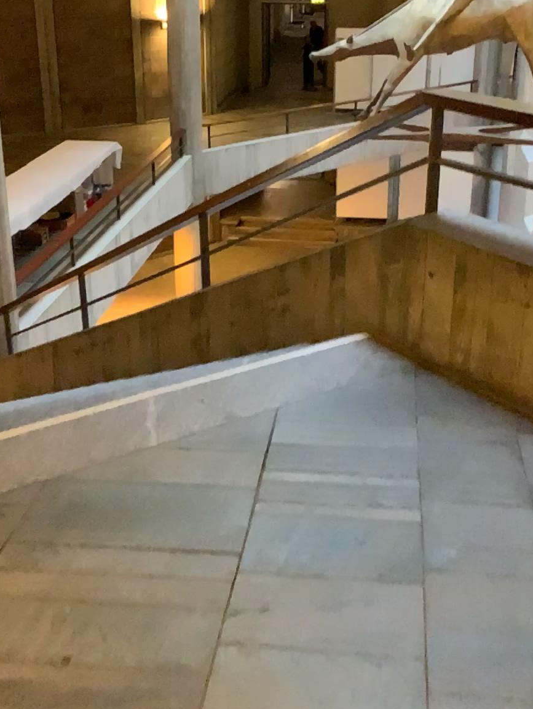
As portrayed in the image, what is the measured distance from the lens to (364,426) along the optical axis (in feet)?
10.2

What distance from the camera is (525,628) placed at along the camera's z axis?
2.23 metres

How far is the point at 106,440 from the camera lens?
3.05 m

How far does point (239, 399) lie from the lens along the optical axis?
10.8 feet

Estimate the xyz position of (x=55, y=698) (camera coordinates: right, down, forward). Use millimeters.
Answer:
(-426, 694, 2073)

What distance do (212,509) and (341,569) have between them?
43 cm

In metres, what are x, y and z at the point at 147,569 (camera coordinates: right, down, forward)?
(-0.29, 0.52, 2.45)

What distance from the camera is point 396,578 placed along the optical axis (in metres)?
2.40

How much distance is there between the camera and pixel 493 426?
3113mm

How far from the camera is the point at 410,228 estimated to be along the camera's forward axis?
357cm

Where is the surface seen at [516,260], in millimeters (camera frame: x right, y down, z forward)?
(814, -304, 3166)

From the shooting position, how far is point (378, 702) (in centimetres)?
204

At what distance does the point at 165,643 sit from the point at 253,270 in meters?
2.67

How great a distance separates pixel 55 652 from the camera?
7.20 ft
